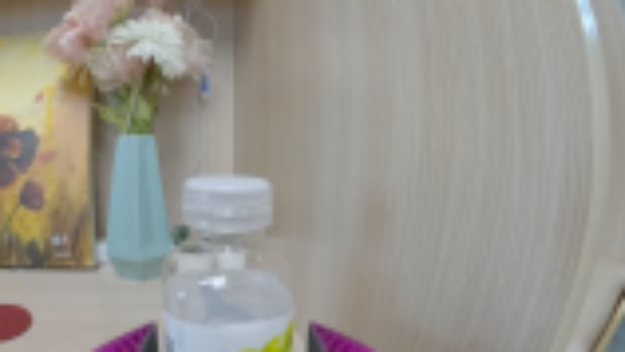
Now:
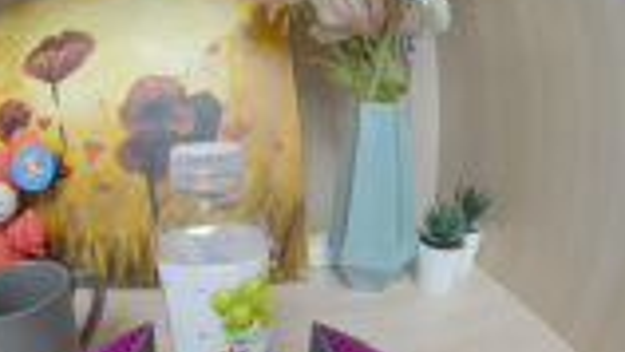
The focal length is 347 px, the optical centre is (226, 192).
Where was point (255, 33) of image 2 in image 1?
[68, 85]
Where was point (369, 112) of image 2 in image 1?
[124, 142]
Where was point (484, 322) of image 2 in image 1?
hidden
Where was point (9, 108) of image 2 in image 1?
out of view
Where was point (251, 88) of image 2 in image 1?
[58, 126]
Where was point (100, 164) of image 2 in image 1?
out of view
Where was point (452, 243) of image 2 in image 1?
hidden
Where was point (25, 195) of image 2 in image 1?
out of view
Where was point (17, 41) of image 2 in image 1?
out of view
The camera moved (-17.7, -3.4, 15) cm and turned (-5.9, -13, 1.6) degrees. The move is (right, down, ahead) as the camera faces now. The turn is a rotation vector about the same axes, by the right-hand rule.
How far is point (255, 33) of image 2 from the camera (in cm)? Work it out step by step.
In image 1: (68, 85)
Lens distortion: too large to triangulate
Depth: about 37.3 cm
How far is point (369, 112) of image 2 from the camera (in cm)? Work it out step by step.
In image 1: (124, 142)
Lens distortion: too large to triangulate
Depth: about 31.0 cm
